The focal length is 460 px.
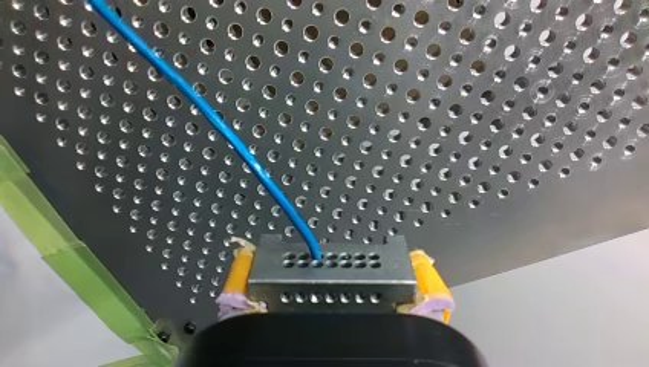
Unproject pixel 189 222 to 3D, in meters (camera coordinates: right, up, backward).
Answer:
(-0.104, -0.020, -0.348)

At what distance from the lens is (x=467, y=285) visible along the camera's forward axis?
36.0cm

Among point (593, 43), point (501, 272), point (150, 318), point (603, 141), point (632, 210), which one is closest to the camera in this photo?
point (593, 43)

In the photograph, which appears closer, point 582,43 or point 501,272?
point 582,43

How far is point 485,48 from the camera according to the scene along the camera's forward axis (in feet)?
0.879

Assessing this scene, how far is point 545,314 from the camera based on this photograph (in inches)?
14.56

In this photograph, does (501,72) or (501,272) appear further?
(501,272)

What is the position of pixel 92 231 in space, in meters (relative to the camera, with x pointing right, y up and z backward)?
(-0.182, -0.027, -0.360)

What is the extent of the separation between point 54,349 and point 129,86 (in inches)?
11.54

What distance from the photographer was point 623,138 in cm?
28.8

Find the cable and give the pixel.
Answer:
(236, 139)

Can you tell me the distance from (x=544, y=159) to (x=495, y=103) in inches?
2.09

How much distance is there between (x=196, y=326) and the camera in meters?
0.407

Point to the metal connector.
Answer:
(329, 292)

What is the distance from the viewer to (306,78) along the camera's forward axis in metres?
0.284

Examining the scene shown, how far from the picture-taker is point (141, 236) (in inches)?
14.12

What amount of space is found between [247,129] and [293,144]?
0.104ft

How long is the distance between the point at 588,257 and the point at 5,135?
423 mm

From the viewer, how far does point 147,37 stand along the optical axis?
279mm
